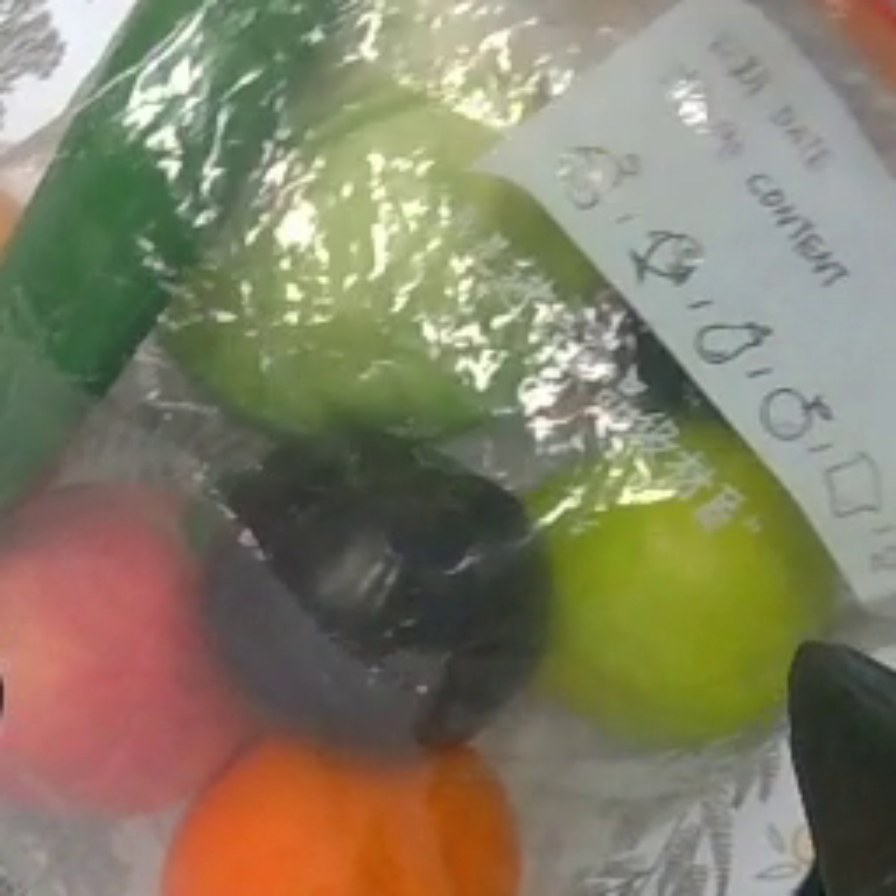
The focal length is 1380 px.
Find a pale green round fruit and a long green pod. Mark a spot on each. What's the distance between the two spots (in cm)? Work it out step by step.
Pale green round fruit: at (694, 575), depth ≈ 24.5 cm
Long green pod: at (173, 138), depth ≈ 22.5 cm
Gap in the image plane ≈ 11.6 cm
Depth gap = 24.5 - 22.5 = 2.0 cm
Total distance = √(gap in the image plane² + depth gap²) = √(11.6² + 2.0²) = 11.8 cm
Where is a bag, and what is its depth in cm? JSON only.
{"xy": [561, 278], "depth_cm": 22.9}
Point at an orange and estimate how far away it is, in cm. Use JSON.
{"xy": [337, 883], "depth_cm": 26.0}
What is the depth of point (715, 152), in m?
0.229
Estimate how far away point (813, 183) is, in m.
0.231
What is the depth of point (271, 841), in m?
0.262
